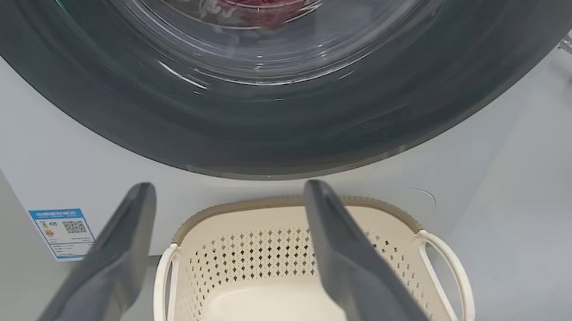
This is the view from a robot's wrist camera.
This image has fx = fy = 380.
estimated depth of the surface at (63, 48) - 0.252m
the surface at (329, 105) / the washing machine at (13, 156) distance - 0.309m
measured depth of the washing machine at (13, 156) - 0.341m
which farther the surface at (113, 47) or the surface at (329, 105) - the surface at (329, 105)
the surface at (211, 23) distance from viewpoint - 0.363m
